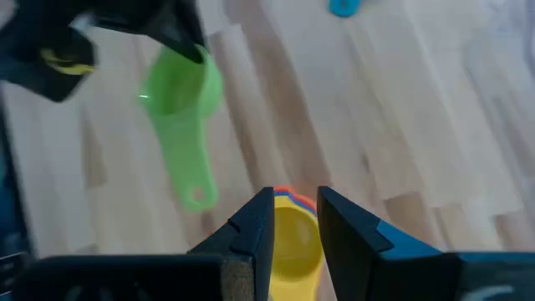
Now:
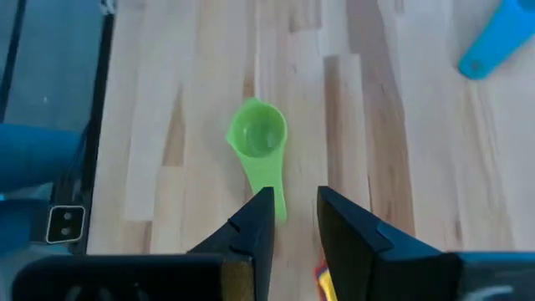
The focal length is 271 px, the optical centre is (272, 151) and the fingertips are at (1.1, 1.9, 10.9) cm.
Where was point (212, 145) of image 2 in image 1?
[126, 148]
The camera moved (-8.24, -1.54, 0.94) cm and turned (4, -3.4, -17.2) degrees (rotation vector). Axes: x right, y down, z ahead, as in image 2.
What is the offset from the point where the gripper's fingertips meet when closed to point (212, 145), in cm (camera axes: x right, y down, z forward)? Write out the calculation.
Match in image 1: (126, 148)
Lens distortion: small
With the camera's turn undone = (126, 148) rotated by (-4, 3.4, 17.2) degrees = (151, 127)
Shift in x = 151 - 212 = -61 px
Pixels from centre = 151 - 272 = -121 px
Depth = (focal length × move right - pixels from centre × move ahead) / shift = (271 × (-8.24) - (-121) × 0.94) / (-61) = (-2233.04 - (-113.74)) / (-61) = -2119.3 / (-61) = 34.7 cm
Right of the camera = (x - centre x) × depth / focal length = (212 - 272) × 34.7 / 271 = -7.7 cm
Down from the camera = (y - centre y) × depth / focal length = (145 - 151) × 34.7 / 271 = -0.8 cm
Offset = (right, down, depth) - fingertips = (-7.7, -0.8, 34.7) - (1.1, 1.9, 10.9) = (-8.8, -2.7, 23.8) cm
Would closing now pinch that exact spot? no
